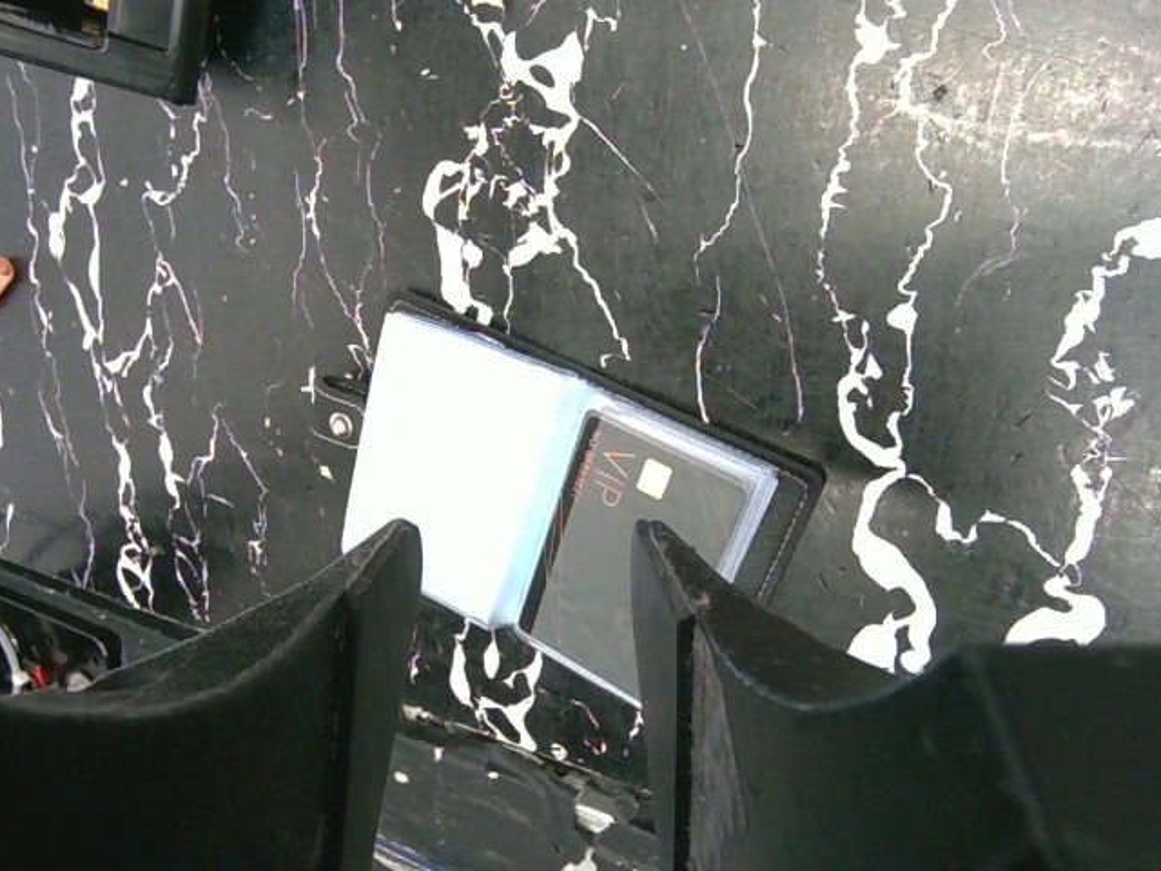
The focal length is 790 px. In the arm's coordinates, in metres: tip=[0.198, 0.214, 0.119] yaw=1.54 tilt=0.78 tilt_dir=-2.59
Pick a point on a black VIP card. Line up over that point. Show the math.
Black VIP card: pixel (632, 481)
Going straight down, the gripper lands at: (687, 434)
Error right in the picture ≈ -0.016 m
Error up in the picture ≈ -0.017 m
Picture right, in the arm's axes = (cos(yaw), sin(yaw)) = (cos(1.54), sin(1.54)) = (0.031, 1.000)
Picture up, in the arm's axes = (-sin(yaw), cos(yaw)) = (-1.000, 0.031)
Move = error right * picture right + error up * picture up = -0.016 * (0.031, 1.000) + (-0.017) * (-1.000, 0.031) = (0.017, -0.017) m
New position = tip + move = (0.198, 0.214) + (0.017, -0.017) = (0.215, 0.197) m
Distance to move = sqrt(0.017^2 + (-0.017)^2) = 0.024 m
Already lined up (within 0.02 m)? 0.024 >= 0.02, so no
